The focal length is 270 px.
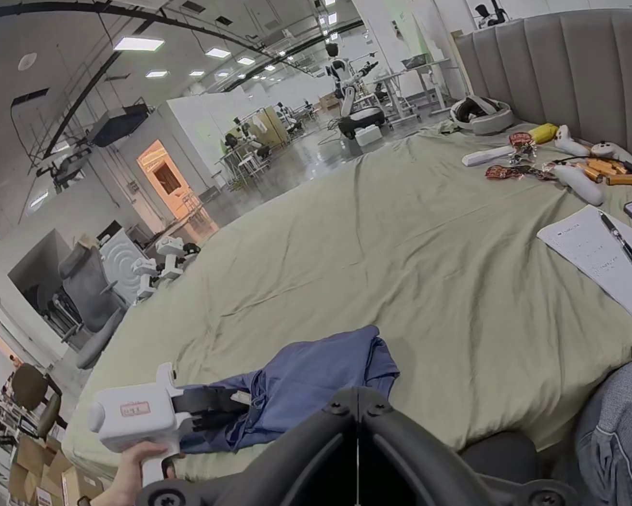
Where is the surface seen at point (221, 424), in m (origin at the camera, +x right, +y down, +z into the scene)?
(-0.141, 0.234, 0.323)

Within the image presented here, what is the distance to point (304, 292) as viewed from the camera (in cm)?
54.0

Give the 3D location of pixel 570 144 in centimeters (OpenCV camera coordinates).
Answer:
(59.7, -28.8, 43.4)

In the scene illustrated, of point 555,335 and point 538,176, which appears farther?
point 538,176

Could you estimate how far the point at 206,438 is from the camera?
332mm

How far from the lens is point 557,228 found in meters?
0.324

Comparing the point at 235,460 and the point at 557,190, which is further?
the point at 557,190

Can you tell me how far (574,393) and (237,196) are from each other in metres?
5.525

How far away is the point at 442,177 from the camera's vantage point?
2.107ft

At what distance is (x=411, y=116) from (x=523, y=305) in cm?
403.6

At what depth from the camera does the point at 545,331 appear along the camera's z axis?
231 millimetres

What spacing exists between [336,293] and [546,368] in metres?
0.356

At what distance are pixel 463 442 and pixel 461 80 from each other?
4037 millimetres

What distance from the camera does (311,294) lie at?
0.522 m

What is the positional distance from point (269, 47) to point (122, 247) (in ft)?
22.076

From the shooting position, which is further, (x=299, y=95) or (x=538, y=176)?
(x=299, y=95)

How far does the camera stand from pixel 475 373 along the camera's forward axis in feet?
0.816

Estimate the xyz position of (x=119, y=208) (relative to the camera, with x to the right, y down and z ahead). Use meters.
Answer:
(-5.633, -1.373, 6.604)

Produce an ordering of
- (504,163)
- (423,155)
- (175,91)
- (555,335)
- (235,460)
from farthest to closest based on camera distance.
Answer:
(175,91), (423,155), (504,163), (235,460), (555,335)

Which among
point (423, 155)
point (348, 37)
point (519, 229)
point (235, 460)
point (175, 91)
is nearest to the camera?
point (235, 460)

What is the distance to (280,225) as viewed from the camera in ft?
3.067

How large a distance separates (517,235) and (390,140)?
3.186 metres

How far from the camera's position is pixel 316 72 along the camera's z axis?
21.083ft
